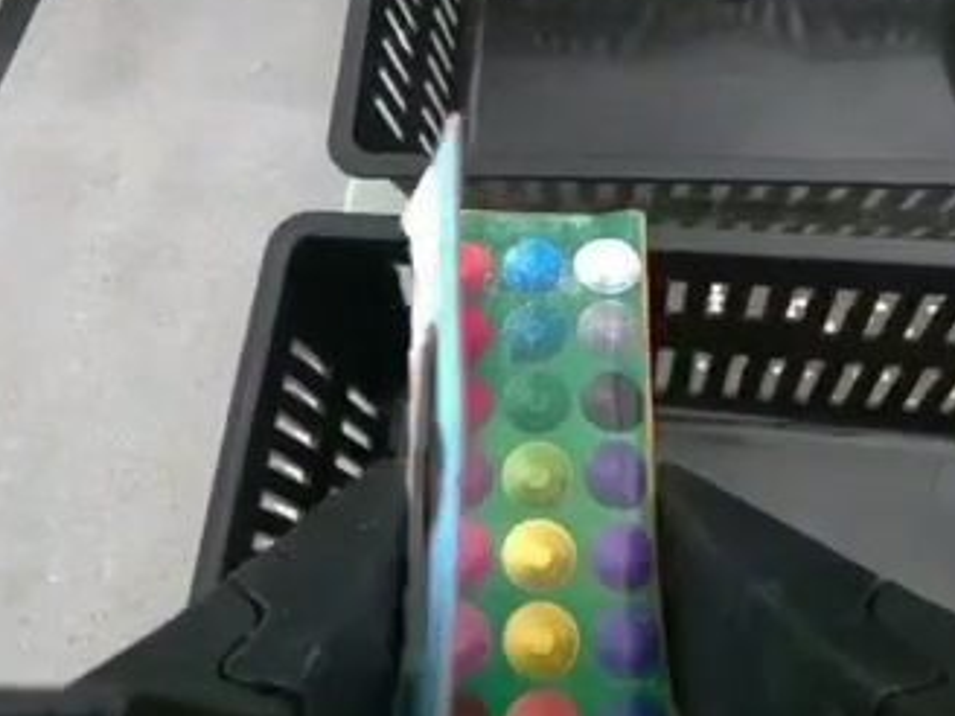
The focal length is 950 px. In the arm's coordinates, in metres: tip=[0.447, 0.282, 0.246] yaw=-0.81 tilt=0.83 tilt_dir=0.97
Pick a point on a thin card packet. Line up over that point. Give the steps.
Thin card packet: pixel (543, 516)
Spot straight below the gripper: (532, 513)
Gap right in the picture ≈ 0.003 m
Gap up in the picture ≈ -0.006 m
Picture right, in the arm's axes = (cos(yaw), sin(yaw)) = (cos(-0.81), sin(-0.81)) = (0.689, -0.724)
Picture up, in the arm's axes = (-sin(yaw), cos(yaw)) = (0.724, 0.689)
Move = gap right × picture right + gap up × picture up = 0.003 × (0.689, -0.724) + (-0.006) × (0.724, 0.689) = (-0.002, -0.006) m
Target = tip + move = (0.447, 0.282) + (-0.002, -0.006) = (0.445, 0.276) m
Length of the move = √((-0.002)² + (-0.006)²) = 0.006 m
Lined up to begin with (within 0.02 m)? 0.006 < 0.02, so yes
